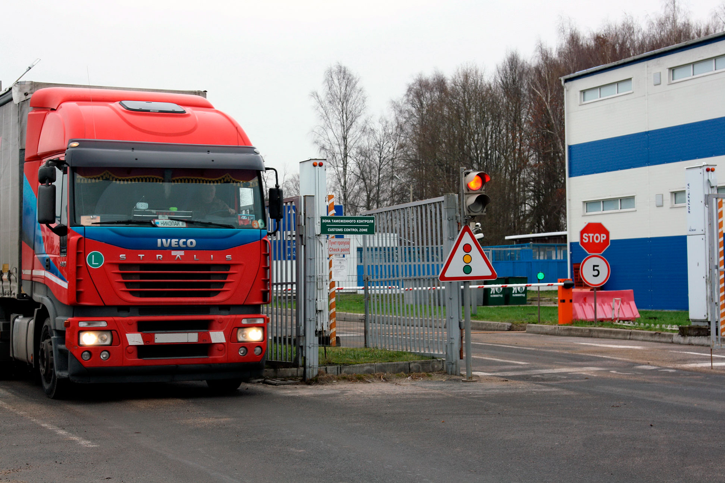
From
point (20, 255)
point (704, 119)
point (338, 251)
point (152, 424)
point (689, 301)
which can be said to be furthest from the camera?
point (704, 119)

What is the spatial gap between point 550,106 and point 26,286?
5036 cm

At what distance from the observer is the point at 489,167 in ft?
191

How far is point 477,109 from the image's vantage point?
189 feet

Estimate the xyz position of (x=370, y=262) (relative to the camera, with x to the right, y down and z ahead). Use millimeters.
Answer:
(145, 358, 14000)

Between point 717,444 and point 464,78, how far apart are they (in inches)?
2091

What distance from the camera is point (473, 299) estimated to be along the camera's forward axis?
28656 mm

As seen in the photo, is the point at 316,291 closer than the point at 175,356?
No

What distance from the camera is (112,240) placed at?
8.99 meters

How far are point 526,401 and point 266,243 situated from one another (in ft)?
12.0

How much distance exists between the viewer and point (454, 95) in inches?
2277

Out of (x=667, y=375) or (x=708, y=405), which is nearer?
(x=708, y=405)

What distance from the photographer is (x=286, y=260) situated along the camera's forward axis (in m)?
11.8

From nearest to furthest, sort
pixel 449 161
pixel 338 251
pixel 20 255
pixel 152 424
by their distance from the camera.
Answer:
1. pixel 152 424
2. pixel 20 255
3. pixel 338 251
4. pixel 449 161

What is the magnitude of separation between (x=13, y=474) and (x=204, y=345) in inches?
145

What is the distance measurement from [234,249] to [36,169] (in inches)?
112

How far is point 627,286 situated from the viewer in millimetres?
32094

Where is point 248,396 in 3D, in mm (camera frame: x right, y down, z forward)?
(-1434, 1957, 10211)

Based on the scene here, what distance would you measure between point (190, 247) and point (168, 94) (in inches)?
121

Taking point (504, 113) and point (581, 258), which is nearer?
point (581, 258)

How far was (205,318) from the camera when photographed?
9.44m

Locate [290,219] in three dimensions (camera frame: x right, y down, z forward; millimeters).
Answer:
(-1051, -318, 11773)

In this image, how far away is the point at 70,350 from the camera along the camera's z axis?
29.6ft
